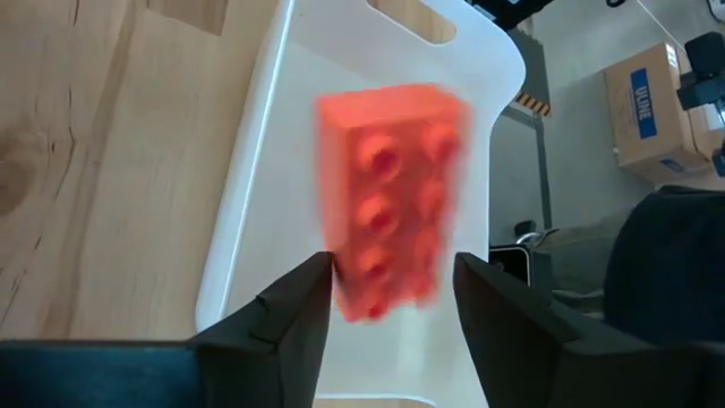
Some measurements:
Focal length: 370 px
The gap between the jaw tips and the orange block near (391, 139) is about 1.6 in.
